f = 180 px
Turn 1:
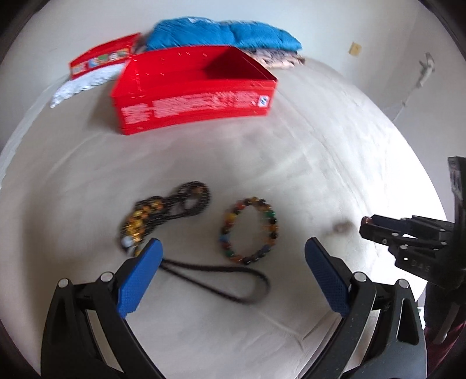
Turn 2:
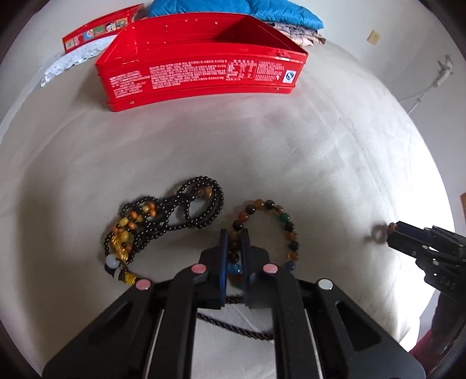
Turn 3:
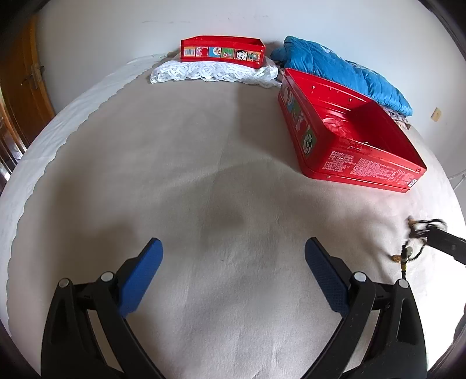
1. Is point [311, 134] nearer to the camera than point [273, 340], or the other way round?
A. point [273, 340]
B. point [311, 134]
A.
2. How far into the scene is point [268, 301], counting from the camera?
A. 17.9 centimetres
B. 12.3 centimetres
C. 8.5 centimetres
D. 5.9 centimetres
B.
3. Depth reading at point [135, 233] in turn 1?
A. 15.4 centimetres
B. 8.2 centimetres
A.
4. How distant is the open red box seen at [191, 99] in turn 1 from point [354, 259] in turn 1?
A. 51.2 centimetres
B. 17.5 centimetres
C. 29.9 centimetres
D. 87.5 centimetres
C.
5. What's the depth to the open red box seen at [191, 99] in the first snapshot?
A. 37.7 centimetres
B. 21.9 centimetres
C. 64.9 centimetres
B.
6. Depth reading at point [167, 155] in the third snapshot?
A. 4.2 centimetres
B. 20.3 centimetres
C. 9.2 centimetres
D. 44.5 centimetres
B.
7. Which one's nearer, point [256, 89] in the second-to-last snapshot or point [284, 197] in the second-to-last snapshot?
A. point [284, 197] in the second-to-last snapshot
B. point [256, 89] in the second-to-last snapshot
A.
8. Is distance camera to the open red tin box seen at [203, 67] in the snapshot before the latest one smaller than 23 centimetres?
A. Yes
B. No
A.
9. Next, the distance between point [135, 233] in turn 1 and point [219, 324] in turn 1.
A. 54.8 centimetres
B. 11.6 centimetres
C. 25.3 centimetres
B.
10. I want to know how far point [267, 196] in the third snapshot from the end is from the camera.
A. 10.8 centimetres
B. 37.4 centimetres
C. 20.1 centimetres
C.
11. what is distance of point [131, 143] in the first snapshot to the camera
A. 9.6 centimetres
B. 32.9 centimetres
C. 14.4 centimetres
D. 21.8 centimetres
D.
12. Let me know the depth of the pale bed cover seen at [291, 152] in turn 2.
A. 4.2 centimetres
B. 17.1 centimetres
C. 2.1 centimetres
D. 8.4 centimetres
B.
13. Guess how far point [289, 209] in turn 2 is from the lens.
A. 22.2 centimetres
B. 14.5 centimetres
B.
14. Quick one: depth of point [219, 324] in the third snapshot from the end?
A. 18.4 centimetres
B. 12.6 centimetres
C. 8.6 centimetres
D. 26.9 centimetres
B.
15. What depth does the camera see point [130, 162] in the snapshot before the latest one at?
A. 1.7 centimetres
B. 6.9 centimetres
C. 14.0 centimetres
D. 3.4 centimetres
C.
